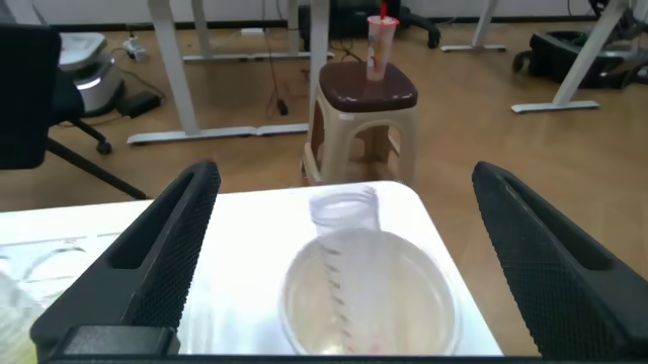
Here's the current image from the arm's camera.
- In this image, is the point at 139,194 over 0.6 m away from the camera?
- yes
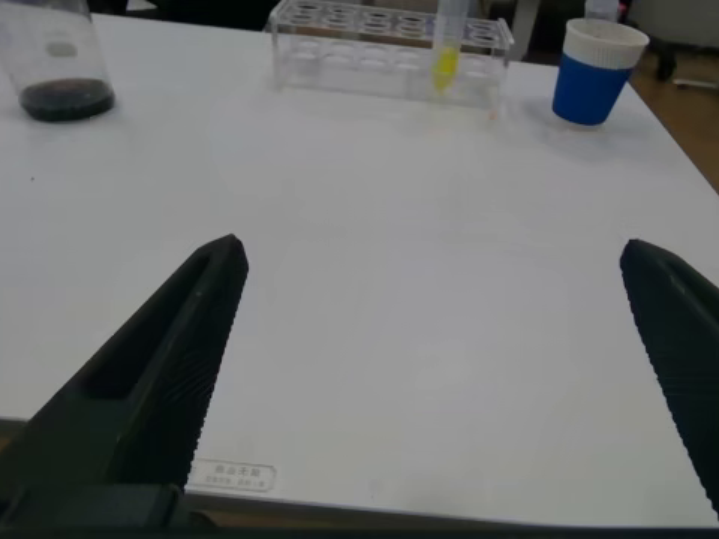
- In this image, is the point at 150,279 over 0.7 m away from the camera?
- no
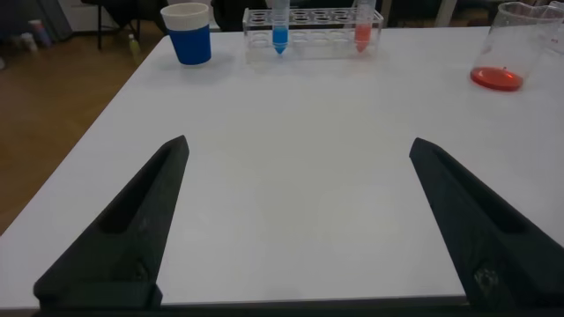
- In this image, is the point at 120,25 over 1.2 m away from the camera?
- yes
